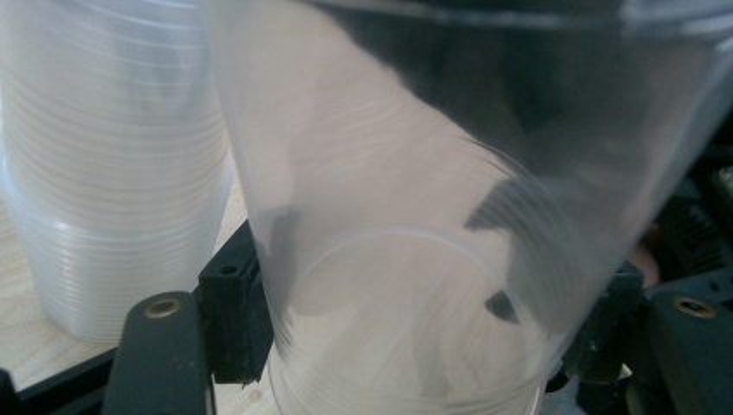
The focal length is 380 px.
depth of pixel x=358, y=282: 7.5 centimetres
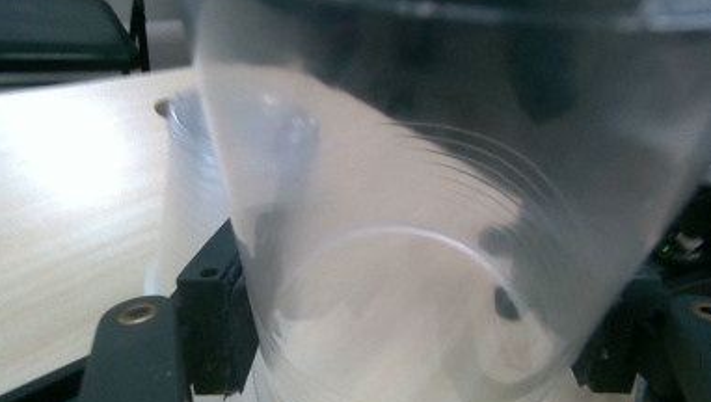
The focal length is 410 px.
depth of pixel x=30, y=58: 87.9 centimetres
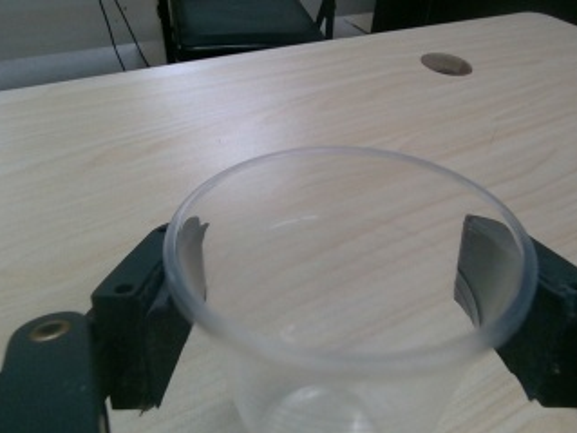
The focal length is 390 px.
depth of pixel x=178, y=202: 21.7 centimetres
